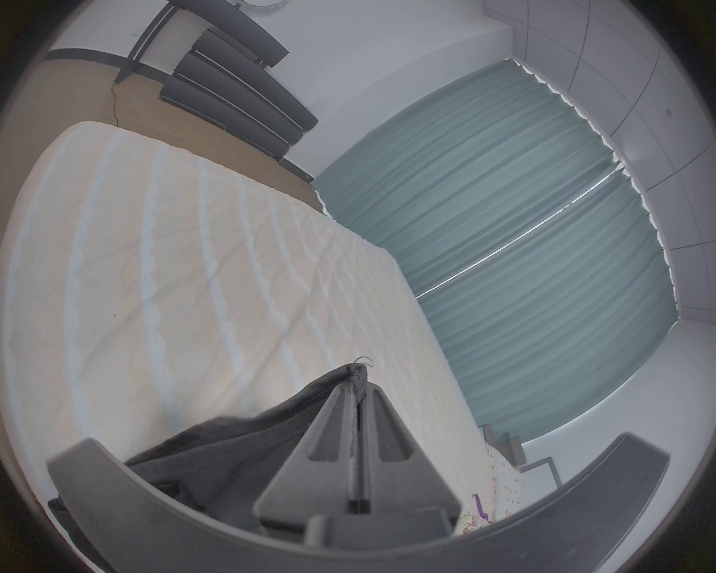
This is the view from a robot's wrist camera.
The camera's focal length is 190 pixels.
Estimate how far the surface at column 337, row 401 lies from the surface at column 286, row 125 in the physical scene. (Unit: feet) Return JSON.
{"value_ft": 6.7}
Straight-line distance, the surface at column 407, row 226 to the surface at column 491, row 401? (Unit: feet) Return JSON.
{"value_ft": 5.6}
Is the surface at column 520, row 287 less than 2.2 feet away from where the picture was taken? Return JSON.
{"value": false}
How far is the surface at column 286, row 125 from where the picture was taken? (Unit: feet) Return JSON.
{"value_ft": 4.4}
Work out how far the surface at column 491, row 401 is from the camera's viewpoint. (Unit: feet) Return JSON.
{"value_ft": 4.2}
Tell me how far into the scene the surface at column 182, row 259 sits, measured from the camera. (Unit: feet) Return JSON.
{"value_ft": 0.6}
